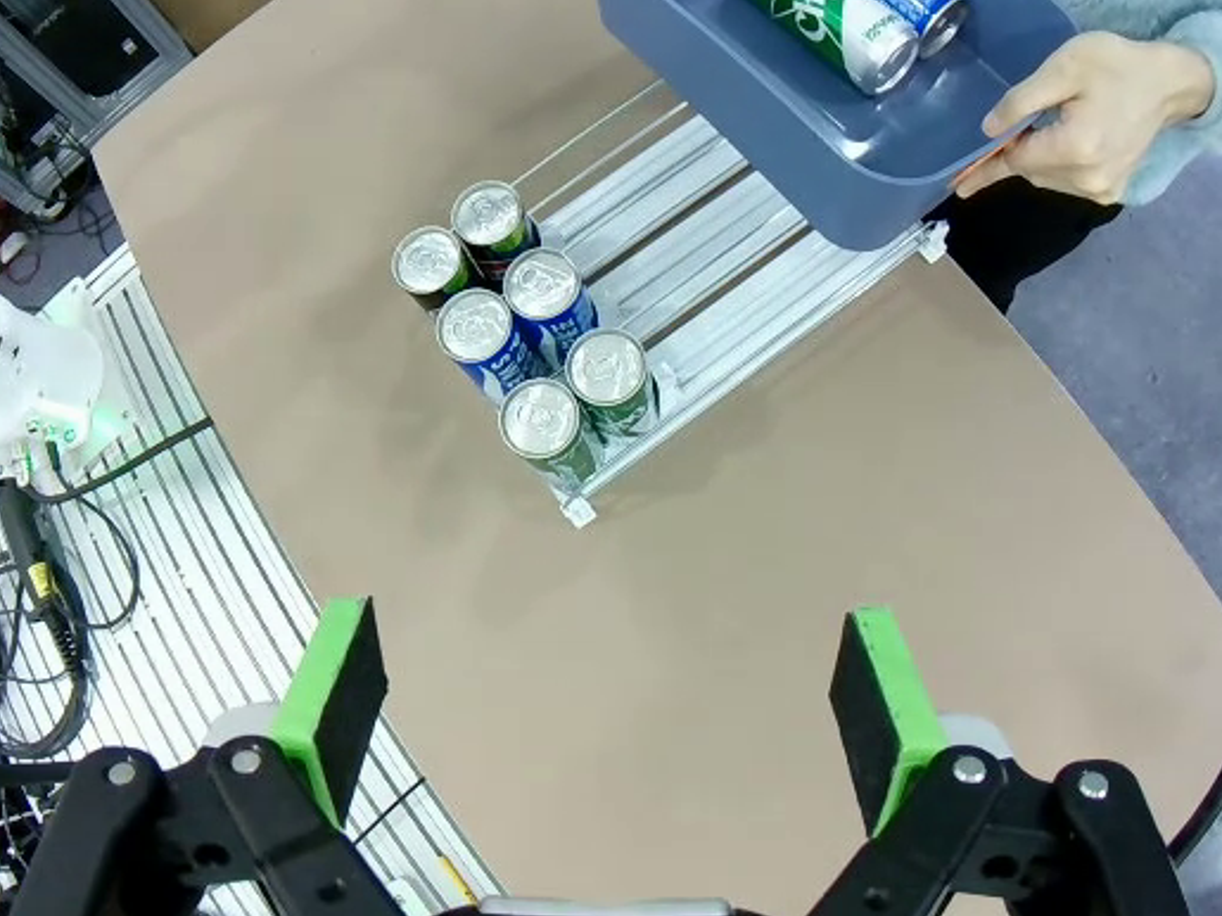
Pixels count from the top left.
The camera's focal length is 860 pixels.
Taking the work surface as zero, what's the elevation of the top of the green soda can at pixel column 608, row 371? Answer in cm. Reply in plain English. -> It reaches 14.2cm.
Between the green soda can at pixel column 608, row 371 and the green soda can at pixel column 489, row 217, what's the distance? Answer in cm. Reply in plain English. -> Roughly 15.1cm in a straight line.
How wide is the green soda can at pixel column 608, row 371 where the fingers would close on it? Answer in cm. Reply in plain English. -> roughly 4.8cm
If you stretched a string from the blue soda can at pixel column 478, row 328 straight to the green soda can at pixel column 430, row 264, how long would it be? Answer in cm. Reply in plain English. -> Approximately 7.4cm.
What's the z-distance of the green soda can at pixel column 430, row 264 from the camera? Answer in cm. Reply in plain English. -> The depth is 59.9cm.
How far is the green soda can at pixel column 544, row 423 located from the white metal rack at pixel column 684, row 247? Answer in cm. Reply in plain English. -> They're about 23.9cm apart.
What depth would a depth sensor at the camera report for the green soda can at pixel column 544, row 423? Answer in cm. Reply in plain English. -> Roughly 54.0cm from the viewpoint.
